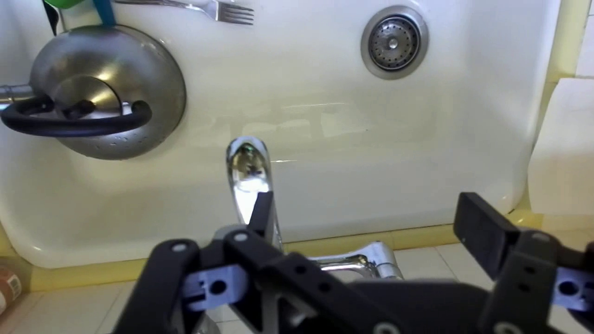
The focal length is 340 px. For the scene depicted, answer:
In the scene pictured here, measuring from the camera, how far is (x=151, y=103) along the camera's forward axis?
471 millimetres

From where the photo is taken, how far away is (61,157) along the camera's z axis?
21.42 inches

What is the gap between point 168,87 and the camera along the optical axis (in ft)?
1.638

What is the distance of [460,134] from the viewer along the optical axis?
586 mm

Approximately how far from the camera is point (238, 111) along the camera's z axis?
1.878 ft

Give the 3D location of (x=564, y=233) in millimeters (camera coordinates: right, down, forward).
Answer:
(382, 94, 492)

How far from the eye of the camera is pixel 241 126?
0.583 meters

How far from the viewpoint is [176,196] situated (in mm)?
584

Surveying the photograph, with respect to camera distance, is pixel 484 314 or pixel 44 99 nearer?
pixel 484 314

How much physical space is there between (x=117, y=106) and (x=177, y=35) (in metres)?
0.161

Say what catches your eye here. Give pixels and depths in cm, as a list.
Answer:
- spout (247, 170): 21.1 cm
- drain (393, 42): 54.8 cm

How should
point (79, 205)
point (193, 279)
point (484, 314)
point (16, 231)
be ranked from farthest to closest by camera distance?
point (79, 205)
point (16, 231)
point (193, 279)
point (484, 314)

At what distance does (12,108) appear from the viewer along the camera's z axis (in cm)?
36.1

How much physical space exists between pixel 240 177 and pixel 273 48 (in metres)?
0.379

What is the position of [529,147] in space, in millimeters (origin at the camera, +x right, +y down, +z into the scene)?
(307, -27, 455)

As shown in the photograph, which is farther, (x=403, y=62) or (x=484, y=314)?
(x=403, y=62)

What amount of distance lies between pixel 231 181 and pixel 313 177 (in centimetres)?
38.5

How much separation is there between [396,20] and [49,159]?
1.891 feet
